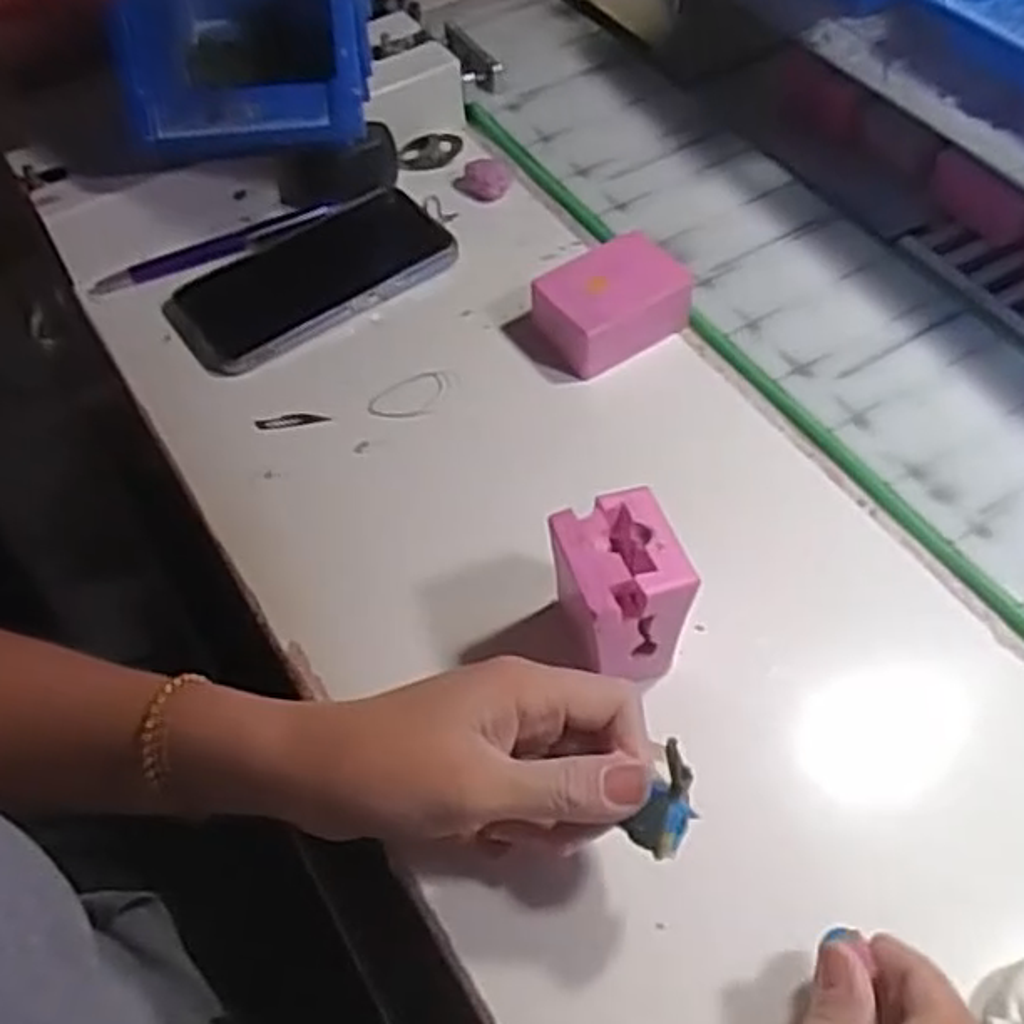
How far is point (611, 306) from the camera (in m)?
0.518
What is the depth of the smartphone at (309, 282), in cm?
57.5
